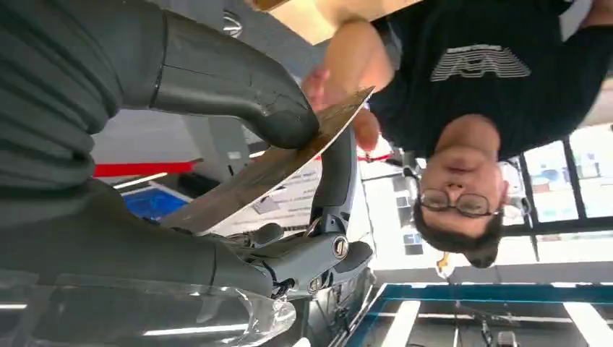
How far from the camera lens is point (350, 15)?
568mm

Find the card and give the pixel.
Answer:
(282,163)

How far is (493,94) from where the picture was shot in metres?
0.645

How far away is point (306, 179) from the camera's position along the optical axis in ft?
20.021

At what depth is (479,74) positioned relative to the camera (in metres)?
0.653

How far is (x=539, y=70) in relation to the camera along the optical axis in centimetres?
62.0

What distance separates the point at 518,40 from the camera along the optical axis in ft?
2.064

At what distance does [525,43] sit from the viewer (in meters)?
0.626

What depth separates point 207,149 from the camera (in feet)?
4.089
